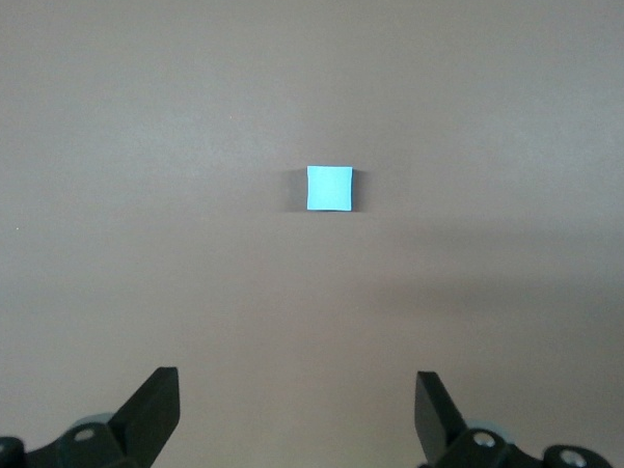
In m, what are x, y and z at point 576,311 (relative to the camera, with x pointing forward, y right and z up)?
(0.605, 0.411, -0.121)

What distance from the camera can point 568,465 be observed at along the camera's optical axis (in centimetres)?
9.0

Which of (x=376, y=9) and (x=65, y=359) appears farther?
(x=65, y=359)

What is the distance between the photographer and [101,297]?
0.648 meters

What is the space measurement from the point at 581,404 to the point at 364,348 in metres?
0.359

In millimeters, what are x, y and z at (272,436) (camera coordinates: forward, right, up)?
(659, -65, -336)

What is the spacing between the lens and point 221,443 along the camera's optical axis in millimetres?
666

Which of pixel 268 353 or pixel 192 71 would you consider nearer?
pixel 192 71

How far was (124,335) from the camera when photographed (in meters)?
0.654

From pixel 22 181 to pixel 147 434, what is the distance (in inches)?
26.00

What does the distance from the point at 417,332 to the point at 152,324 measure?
1.391ft

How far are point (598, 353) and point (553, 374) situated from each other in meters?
0.075

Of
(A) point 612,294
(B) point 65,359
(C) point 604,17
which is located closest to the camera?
(C) point 604,17

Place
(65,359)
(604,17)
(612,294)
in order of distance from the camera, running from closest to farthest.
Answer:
(604,17), (612,294), (65,359)

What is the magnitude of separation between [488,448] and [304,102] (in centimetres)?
55.9

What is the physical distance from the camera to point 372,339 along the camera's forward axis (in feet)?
2.068

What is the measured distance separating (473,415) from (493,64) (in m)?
0.541

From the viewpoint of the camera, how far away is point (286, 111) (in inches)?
23.59

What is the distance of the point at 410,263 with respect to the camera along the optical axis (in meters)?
0.613

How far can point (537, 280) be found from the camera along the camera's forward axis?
60.4 centimetres

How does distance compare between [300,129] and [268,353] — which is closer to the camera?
[300,129]

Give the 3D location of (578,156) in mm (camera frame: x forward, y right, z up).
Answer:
(581, 394, 115)

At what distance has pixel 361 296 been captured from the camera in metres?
0.623
